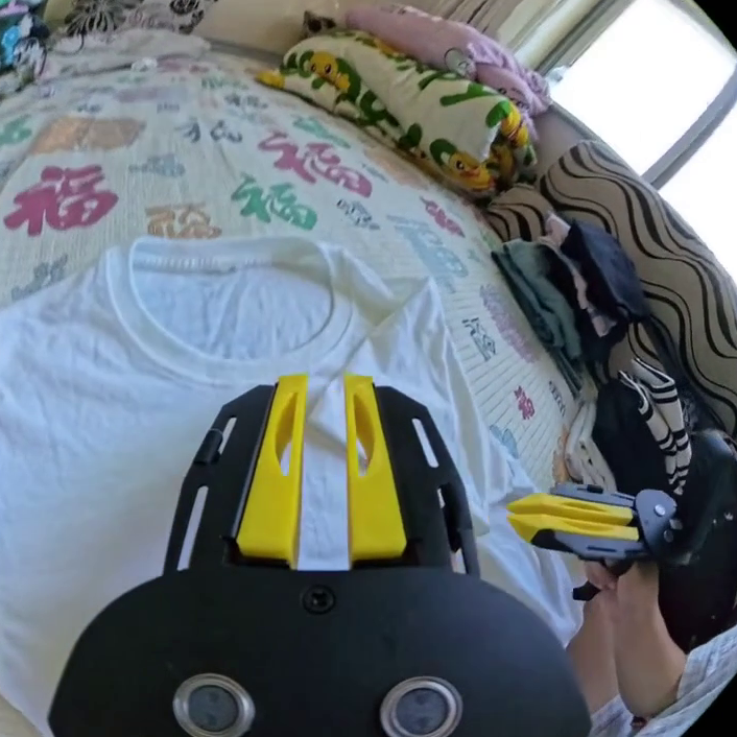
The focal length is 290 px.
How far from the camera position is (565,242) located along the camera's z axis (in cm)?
53.9

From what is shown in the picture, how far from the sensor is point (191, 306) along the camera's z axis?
197 millimetres

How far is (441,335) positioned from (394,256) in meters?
0.15

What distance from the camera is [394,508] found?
7.0 cm

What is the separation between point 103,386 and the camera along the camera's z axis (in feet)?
0.45

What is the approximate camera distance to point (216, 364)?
0.19 meters

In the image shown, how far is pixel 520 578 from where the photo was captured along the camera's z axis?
0.24 metres

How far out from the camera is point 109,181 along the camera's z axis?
0.657 feet

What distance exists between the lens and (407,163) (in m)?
0.74

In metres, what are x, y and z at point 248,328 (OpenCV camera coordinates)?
(-0.093, -0.032, 0.215)

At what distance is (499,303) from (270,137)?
51.6cm

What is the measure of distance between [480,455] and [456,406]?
56mm

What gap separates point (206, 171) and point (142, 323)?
247 mm

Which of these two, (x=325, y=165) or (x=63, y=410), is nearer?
(x=63, y=410)

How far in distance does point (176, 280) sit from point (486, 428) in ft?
1.11

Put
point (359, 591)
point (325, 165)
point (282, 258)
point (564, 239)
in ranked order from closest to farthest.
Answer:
1. point (359, 591)
2. point (282, 258)
3. point (325, 165)
4. point (564, 239)

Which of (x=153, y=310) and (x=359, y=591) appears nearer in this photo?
(x=359, y=591)

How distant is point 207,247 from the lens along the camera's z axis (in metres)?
0.21

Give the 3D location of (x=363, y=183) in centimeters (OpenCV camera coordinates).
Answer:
(0.1, -33.4, 47.2)

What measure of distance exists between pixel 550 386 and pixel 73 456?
0.64 metres

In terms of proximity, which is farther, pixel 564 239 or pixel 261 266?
pixel 564 239

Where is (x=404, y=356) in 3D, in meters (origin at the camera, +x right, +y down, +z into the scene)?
(0.035, -0.012, 0.285)

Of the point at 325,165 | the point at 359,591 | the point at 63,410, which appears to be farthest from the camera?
the point at 325,165
